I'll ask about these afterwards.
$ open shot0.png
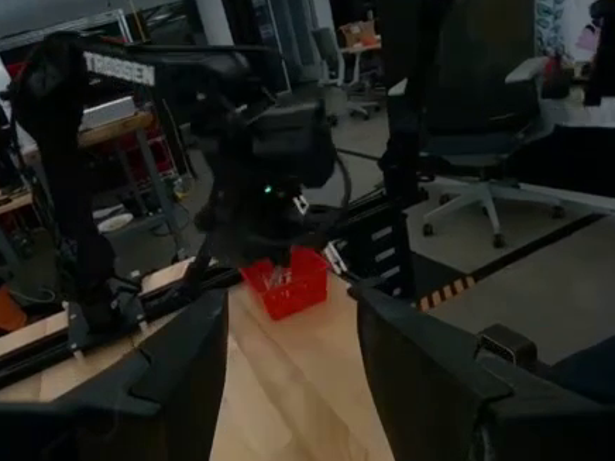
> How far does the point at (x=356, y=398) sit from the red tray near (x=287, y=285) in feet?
Around 0.7 feet
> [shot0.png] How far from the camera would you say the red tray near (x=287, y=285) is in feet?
Around 2.1 feet
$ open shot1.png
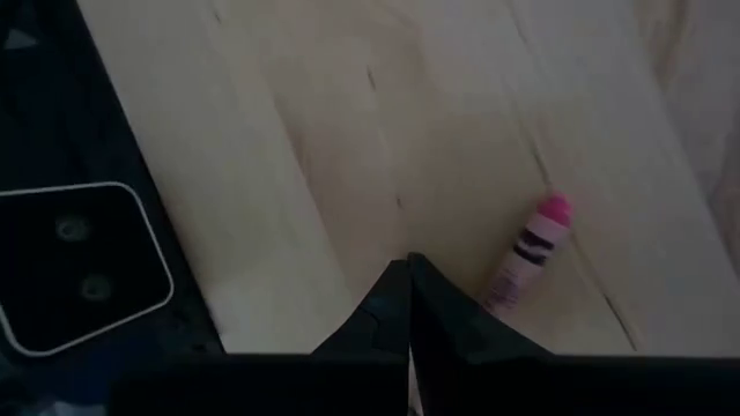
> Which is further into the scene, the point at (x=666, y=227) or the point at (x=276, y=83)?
The point at (x=276, y=83)
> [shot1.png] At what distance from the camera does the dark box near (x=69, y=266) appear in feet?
Around 0.3 feet
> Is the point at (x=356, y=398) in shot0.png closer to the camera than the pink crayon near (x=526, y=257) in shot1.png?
No
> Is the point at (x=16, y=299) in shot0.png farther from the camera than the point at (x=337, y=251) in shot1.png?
Yes
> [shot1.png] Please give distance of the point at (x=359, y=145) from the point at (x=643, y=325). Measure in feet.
Around 0.3 feet
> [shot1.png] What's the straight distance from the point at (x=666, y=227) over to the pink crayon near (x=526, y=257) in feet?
Around 0.1 feet
